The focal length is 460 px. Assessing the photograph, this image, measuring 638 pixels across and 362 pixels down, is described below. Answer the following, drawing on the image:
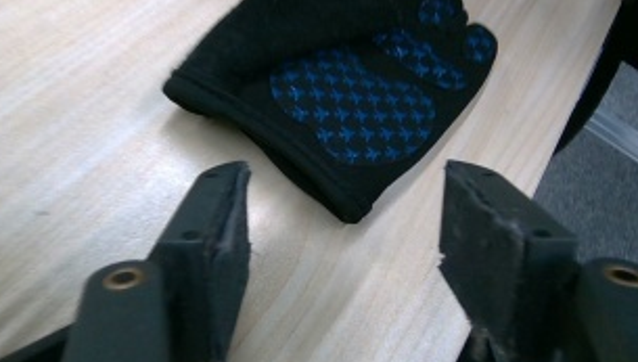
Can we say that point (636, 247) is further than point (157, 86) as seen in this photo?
Yes

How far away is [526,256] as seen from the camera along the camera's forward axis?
71mm

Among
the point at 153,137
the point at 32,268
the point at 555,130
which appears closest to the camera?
the point at 32,268

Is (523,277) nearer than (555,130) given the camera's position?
Yes

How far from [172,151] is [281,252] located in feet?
0.14

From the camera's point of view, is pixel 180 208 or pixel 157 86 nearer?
pixel 180 208

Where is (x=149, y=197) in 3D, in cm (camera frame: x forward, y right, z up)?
(12.4, -4.6, -0.5)

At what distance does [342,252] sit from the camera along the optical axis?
0.13 meters

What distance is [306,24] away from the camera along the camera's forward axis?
142 millimetres

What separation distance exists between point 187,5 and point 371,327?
0.12m

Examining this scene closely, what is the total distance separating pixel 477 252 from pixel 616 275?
2.2 cm

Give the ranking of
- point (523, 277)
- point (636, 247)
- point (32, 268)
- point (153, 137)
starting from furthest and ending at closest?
point (636, 247) > point (153, 137) > point (32, 268) > point (523, 277)

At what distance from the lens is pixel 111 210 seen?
119mm

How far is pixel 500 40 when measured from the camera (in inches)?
7.50

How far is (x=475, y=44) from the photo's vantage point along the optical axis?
0.569ft

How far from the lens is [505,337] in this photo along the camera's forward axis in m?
0.08

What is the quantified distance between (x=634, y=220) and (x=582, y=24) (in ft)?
3.66

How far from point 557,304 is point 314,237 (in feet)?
0.23

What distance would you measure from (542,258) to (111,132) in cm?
11.4

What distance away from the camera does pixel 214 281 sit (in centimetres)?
7.1

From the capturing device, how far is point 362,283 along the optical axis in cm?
12.8

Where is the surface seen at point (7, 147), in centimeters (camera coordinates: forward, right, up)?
(12.0, -8.4, 0.9)

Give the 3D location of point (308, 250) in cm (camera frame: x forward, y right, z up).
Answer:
(12.9, -0.3, -1.9)
